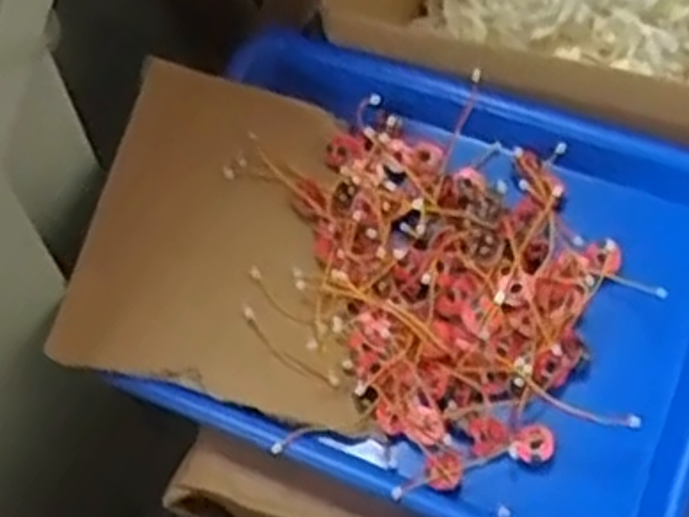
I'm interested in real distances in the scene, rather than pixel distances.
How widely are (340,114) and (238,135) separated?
0.221ft

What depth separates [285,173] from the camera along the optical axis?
0.670m

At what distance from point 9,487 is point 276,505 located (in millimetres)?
155

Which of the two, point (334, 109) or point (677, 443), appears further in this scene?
point (334, 109)

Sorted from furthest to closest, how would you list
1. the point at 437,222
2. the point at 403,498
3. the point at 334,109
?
the point at 334,109 > the point at 437,222 > the point at 403,498

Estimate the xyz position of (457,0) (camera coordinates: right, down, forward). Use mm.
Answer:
(102, -232, 1013)

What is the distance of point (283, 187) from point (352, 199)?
4.4cm

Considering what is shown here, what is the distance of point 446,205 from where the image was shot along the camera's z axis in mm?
657

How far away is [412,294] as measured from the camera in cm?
63.5

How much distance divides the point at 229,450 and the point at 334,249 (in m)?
0.126

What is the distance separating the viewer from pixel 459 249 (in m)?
0.640

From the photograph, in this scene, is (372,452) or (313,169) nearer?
(372,452)

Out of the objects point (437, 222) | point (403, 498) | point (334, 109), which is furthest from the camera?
point (334, 109)

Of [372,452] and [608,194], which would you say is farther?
[608,194]

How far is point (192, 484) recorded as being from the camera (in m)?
0.623

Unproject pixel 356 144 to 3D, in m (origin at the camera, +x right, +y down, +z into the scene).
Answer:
(0.007, -0.068, 0.682)

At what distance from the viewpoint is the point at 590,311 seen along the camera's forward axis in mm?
643

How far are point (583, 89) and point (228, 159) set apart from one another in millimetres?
215

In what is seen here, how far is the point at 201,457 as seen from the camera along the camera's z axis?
0.625 metres

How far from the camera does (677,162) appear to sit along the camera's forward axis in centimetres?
65.9

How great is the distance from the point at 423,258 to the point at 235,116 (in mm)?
148

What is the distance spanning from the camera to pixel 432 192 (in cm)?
66.2

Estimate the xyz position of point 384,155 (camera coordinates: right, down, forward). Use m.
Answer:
(0.024, -0.062, 0.679)
